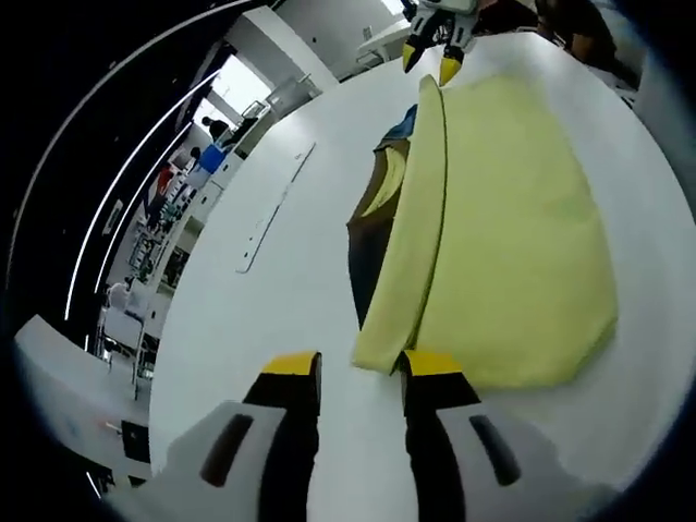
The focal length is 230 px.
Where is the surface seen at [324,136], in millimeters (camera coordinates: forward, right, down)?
(420, -52, -254)

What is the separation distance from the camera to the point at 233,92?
153.87 inches

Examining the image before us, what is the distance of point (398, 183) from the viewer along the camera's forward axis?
21.3cm

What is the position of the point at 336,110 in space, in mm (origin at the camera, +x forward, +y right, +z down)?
(478, -34, -369)

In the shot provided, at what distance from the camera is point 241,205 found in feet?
1.741

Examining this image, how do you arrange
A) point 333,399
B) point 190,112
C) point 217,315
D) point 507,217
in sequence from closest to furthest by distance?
1. point 507,217
2. point 333,399
3. point 217,315
4. point 190,112

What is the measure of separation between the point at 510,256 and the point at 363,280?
0.113 m

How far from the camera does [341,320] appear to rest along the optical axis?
187mm

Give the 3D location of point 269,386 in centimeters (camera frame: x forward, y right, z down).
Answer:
(8.0, -3.2, 5.1)

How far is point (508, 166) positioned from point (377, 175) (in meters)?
0.138

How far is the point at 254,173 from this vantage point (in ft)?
2.031

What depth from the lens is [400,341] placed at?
0.132m

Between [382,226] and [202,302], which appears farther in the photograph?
[202,302]

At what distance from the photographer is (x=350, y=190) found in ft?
0.875

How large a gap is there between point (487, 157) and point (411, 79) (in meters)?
0.339

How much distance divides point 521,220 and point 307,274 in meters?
0.204

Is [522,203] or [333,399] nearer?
[522,203]

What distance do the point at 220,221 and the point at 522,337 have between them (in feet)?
2.374

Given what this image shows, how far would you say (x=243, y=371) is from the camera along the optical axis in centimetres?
23.5

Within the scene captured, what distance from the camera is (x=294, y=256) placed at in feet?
0.892

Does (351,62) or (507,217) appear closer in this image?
(507,217)

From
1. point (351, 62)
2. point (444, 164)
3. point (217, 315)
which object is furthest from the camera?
point (351, 62)

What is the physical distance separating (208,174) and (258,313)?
8.439 ft
